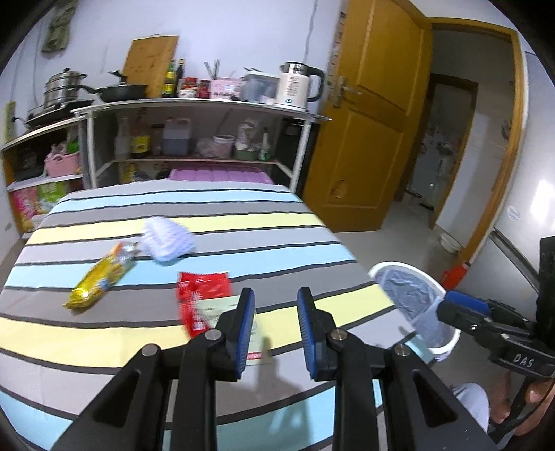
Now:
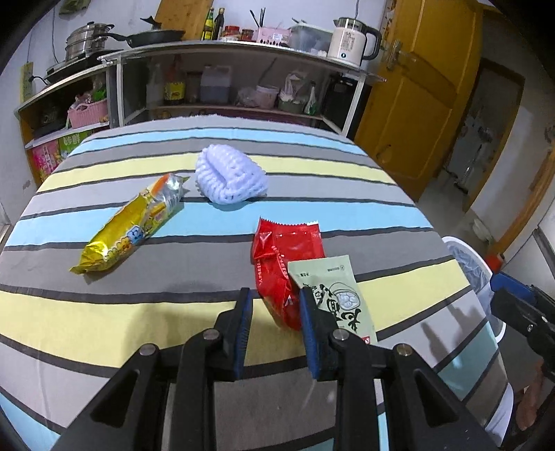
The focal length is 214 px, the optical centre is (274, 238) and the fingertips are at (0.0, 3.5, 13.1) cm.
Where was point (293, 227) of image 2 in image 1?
[207, 276]
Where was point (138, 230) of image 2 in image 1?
[105, 281]
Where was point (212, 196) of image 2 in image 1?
[155, 256]
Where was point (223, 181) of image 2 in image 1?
[161, 245]
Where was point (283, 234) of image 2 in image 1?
[199, 282]
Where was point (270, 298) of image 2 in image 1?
[187, 325]
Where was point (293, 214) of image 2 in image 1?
[215, 265]
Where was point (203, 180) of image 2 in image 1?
[147, 244]
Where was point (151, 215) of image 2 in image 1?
[113, 271]
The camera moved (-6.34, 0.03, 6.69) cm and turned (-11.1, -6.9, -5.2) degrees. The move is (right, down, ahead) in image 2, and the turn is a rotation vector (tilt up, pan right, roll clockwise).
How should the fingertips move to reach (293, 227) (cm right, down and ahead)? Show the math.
Match in image 1: (207, 276)
Lens distortion: too large to triangulate
Depth by eye ≈ 17.1 cm
Right of the camera = (x − centre x) × depth / focal length = (293 − 274) × 17.1 / 214 = 1.5 cm
Down from the camera = (y − centre y) × depth / focal length = (227 − 238) × 17.1 / 214 = -0.9 cm
Offset = (right, down, depth) − fingertips = (1.5, -0.9, 17.1) − (0.0, 3.5, 13.1) = (1.5, -4.4, 4.0) cm
Would the fingertips close on that exact spot? no
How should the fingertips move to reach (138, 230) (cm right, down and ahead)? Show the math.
Match in image 1: (105, 281)
Lens distortion: too large to triangulate
Depth by eye ≈ 13.6 cm
Right of the camera ≈ -10.1 cm
Down from the camera ≈ -0.6 cm
Offset = (right, down, depth) − fingertips = (-10.1, -0.6, 13.6) − (0.0, 3.5, 13.1) = (-10.1, -4.1, 0.5) cm
Would the fingertips close on that exact spot? no
